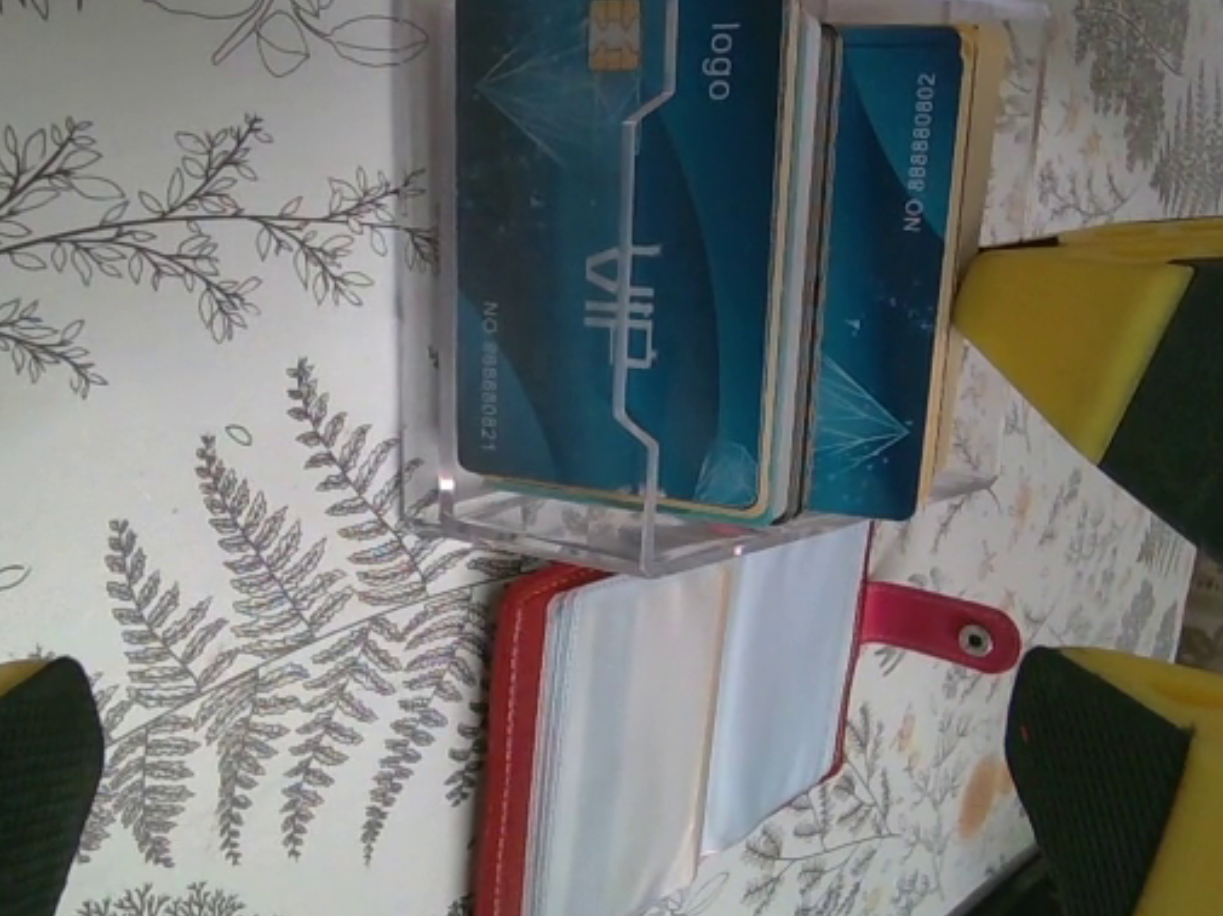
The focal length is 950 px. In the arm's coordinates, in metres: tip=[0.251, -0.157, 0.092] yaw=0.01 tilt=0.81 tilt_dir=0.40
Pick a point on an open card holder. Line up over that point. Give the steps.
Open card holder: at (659, 737)
Going straight down, the gripper lands at: (202, 508)
Gap right in the image ≈ 0.105 m
Gap up in the image ≈ -0.084 m
Image right, in the arm's axes = (cos(yaw), sin(yaw)) = (cos(0.01), sin(0.01)) = (1.000, 0.010)
Image up, in the arm's axes = (-sin(yaw), cos(yaw)) = (-0.010, 1.000)
Move = gap right * image right + gap up * image up = 0.105 * (1.000, 0.010) + (-0.084) * (-0.010, 1.000) = (0.106, -0.083) m
New position = tip + move = (0.251, -0.157) + (0.106, -0.083) = (0.357, -0.240) m
Length of the move = sqrt(0.106^2 + (-0.083)^2) = 0.135 m
Lined up before the move (within 0.02 m)? 0.135 >= 0.02, so no
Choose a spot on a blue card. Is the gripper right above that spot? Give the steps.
Blue card: at (596, 253)
Going straight down, the gripper lands at: (202, 508)
Gap right in the image ≈ 0.054 m
Gap up in the image ≈ 0.038 m
Image right, in the arm's axes = (cos(yaw), sin(yaw)) = (cos(0.01), sin(0.01)) = (1.000, 0.010)
Image up, in the arm's axes = (-sin(yaw), cos(yaw)) = (-0.010, 1.000)
Move = gap right * image right + gap up * image up = 0.054 * (1.000, 0.010) + 0.038 * (-0.010, 1.000) = (0.054, 0.039) m
New position = tip + move = (0.251, -0.157) + (0.054, 0.039) = (0.305, -0.118) m
Length of the move = sqrt(0.054^2 + 0.039^2) = 0.067 m
Lined up (within 0.02 m)? 0.067 >= 0.02, so no
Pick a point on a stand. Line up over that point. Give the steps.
Stand: at (434, 229)
Going straight down, the gripper lands at: (202, 508)
Gap right in the image ≈ 0.046 m
Gap up in the image ≈ 0.042 m
Image right, in the arm's axes = (cos(yaw), sin(yaw)) = (cos(0.01), sin(0.01)) = (1.000, 0.010)
Image up, in the arm's axes = (-sin(yaw), cos(yaw)) = (-0.010, 1.000)
Move = gap right * image right + gap up * image up = 0.046 * (1.000, 0.010) + 0.042 * (-0.010, 1.000) = (0.046, 0.042) m
New position = tip + move = (0.251, -0.157) + (0.046, 0.042) = (0.297, -0.115) m
Length of the move = sqrt(0.046^2 + 0.042^2) = 0.062 m
Lined up before the move (within 0.02 m)? 0.062 >= 0.02, so no
